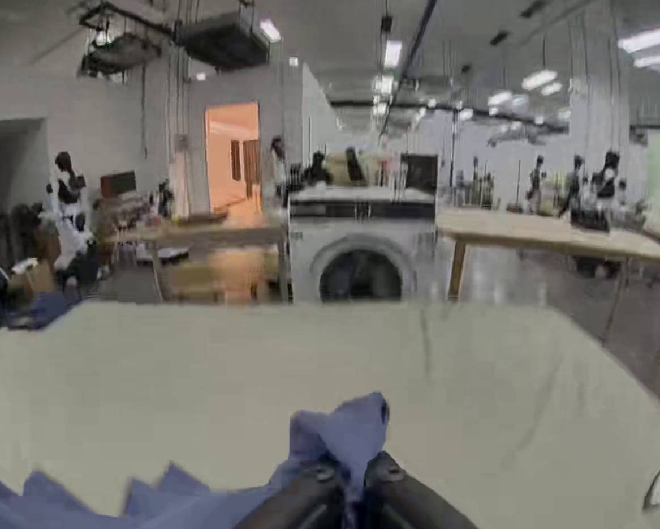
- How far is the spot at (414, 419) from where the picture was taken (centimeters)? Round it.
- Along the camera's viewing axis, the spot at (414, 419) is 46 centimeters out.
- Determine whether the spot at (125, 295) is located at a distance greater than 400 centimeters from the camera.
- no
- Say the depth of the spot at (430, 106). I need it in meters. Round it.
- The z-distance from the camera to the spot at (430, 106) is 6.86 meters.
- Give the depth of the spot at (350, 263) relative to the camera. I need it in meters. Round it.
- The distance between the lens and the spot at (350, 263) is 1.32 meters.
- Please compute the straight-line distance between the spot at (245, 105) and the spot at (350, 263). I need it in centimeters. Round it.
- As the crow flies, the spot at (245, 105) to the spot at (350, 263) is 576 centimeters.
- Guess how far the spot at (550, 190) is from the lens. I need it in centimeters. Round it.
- The spot at (550, 190) sits 538 centimeters from the camera.
